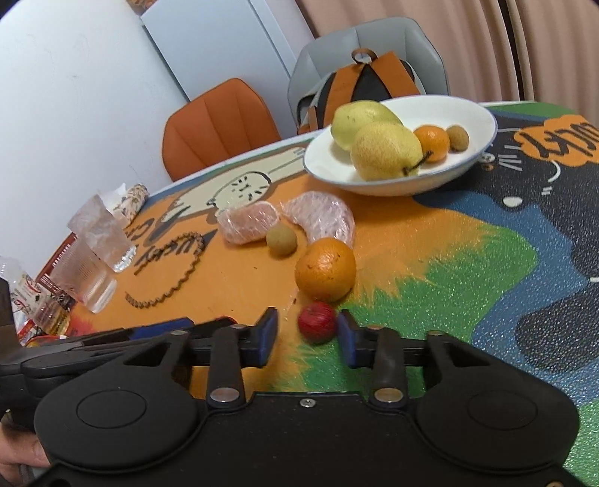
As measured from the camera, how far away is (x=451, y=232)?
0.615 feet

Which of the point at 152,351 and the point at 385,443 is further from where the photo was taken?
the point at 152,351

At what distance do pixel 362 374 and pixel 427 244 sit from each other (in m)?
0.103

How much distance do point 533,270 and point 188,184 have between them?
607mm

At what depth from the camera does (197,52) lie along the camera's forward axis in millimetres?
881

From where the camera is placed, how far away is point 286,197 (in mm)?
322

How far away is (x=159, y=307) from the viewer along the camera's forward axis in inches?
10.78

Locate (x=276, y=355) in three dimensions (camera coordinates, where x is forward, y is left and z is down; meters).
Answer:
(0.177, 0.021, 0.072)

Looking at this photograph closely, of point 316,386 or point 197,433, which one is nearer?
point 197,433

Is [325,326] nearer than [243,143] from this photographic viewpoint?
Yes

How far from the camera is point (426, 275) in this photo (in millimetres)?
173

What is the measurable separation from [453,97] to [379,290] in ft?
0.831

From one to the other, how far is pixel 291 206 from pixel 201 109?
3.197 feet

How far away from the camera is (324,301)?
18.1 cm

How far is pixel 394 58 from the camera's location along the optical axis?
0.541 meters

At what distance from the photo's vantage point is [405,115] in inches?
12.17

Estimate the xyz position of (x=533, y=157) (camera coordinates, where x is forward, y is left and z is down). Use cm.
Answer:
(19.8, -22.4, -8.8)

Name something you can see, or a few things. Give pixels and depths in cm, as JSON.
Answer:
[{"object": "brown round fruit", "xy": [281, 239], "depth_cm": 23.7}, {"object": "small red fruit", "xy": [317, 321], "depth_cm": 16.1}, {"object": "white bowl", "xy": [483, 124], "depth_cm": 21.4}]
